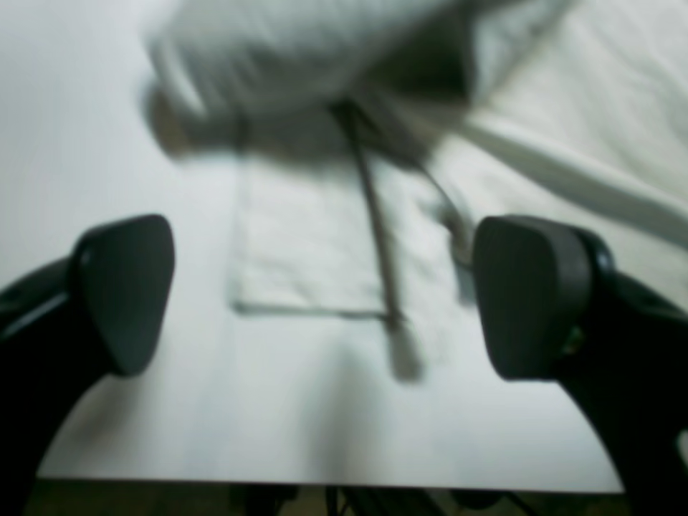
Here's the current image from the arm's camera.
<question>Looking at this photo, would you say the spot at [458, 76] is nearer to the camera than the spot at [165, 140]?</question>
<answer>no</answer>
<question>Which of these two is further from the camera: the spot at [598, 411], the spot at [268, 478]?</question>
<answer>the spot at [268, 478]</answer>
<question>Camera-to-spot at [254, 417] range?</question>
<answer>18.1 cm</answer>
<question>Can you tell how far the spot at [390, 296] is from the camera?</question>
<answer>19.7 cm</answer>
